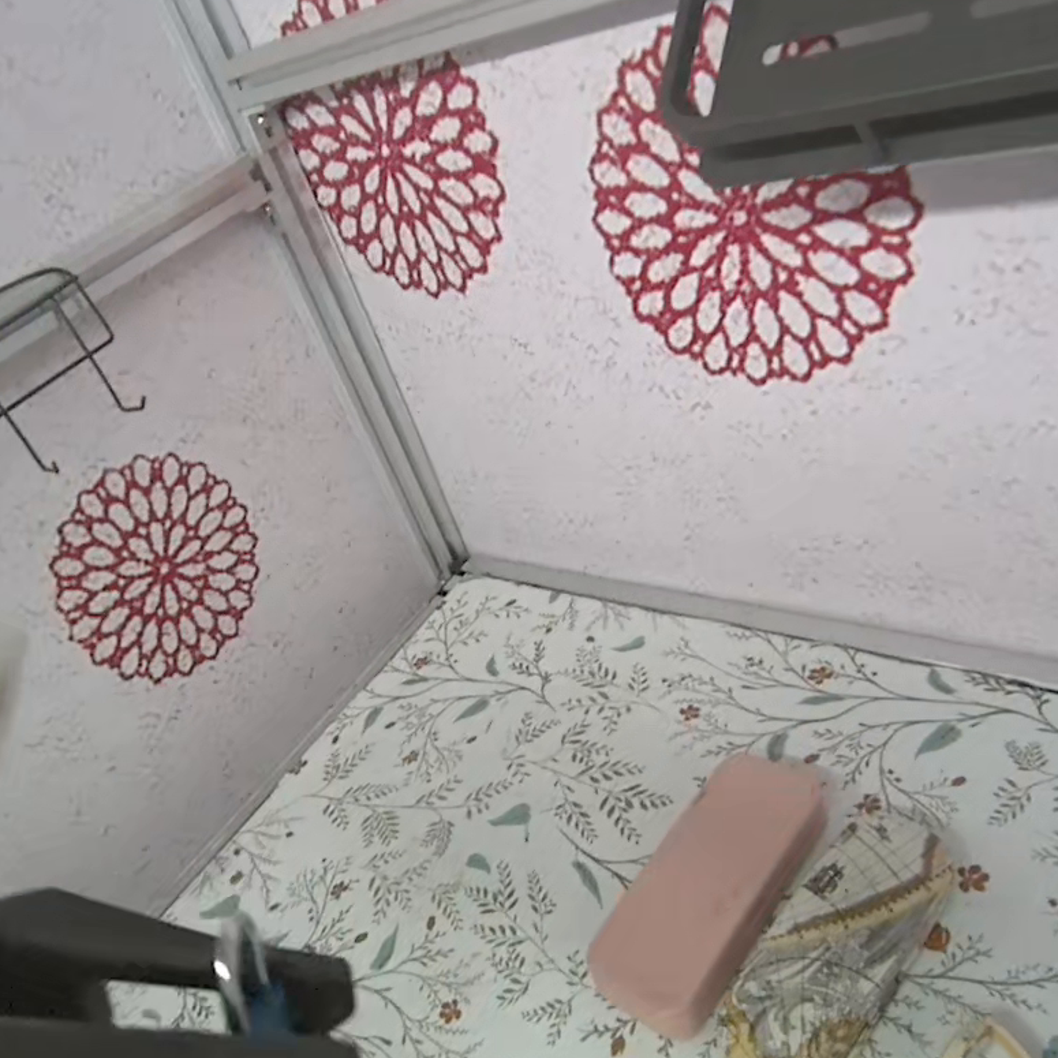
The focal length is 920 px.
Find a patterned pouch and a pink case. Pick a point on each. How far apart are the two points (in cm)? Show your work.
Patterned pouch: at (808, 1001), depth ≈ 44.4 cm
Pink case: at (690, 915), depth ≈ 50.4 cm
Gap across the image ≈ 5.2 cm
Depth gap = 50.4 - 44.4 = 6.0 cm
Straight-line distance = √(gap across the image² + depth gap²) = √(5.2² + 6.0²) = 7.9 cm
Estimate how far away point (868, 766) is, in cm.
57.2
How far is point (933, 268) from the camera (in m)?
0.507
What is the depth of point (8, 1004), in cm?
20.0
